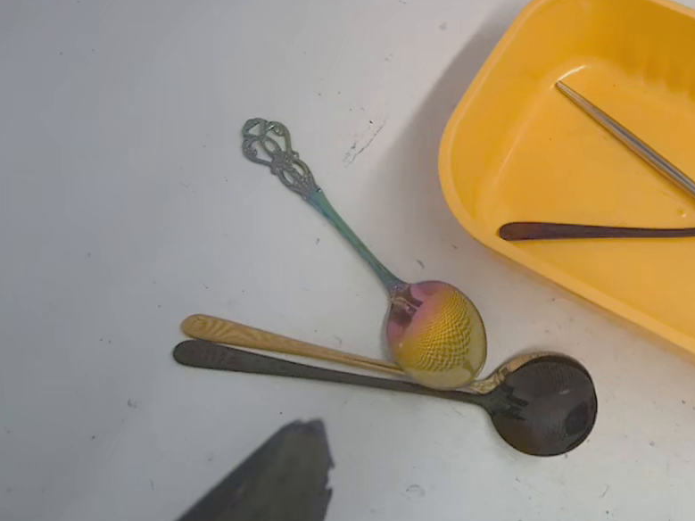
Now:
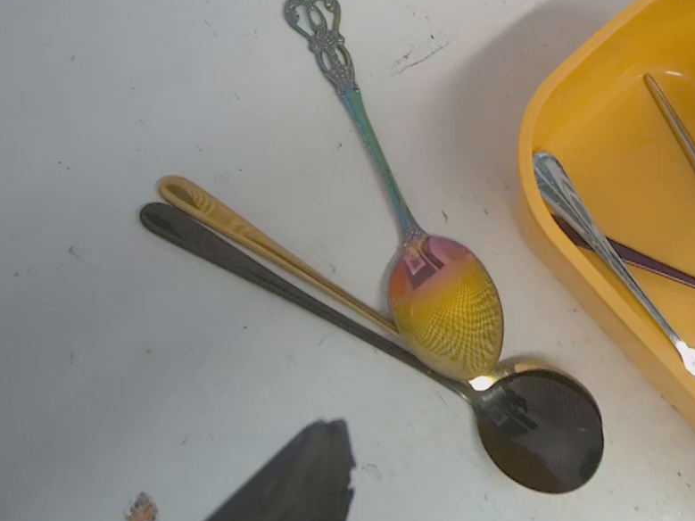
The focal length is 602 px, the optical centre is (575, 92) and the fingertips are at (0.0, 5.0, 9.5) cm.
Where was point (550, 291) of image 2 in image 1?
[527, 291]
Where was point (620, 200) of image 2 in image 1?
[564, 191]
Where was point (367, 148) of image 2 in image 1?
[340, 233]
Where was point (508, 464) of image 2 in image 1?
[524, 444]
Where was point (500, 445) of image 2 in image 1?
[511, 431]
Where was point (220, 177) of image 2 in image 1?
[229, 302]
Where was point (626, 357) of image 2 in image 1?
[609, 321]
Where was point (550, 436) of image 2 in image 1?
[544, 408]
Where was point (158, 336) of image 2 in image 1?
[214, 445]
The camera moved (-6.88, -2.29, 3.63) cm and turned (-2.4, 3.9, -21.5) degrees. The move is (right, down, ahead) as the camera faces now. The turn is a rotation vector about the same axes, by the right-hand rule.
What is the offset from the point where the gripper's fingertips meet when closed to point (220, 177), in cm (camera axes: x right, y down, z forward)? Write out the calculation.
Match in image 1: (229, 302)
Lens distortion: small
With the camera's turn undone = (229, 302) rotated by (2.4, -3.9, 21.5) degrees = (125, 130)
Disparity in x = 125 - 220 = -95 px
Pixels from centre = 125 - 575 = -450 px
Depth = (focal length * move right - pixels from centre * move ahead) / disparity = (602 * (-6.88) - (-450) * 3.63) / (-95) = (-4141.76 - (-1633.5)) / (-95) = -2508.26 / (-95) = 26.4 cm
Right of the camera ≈ -15.7 cm
Down from the camera ≈ 3.5 cm
Offset = (right, down, depth) - fingertips = (-15.7, 3.5, 26.4) - (0.0, 5.0, 9.5) = (-15.7, -1.5, 16.9) cm
Between the fingers? no
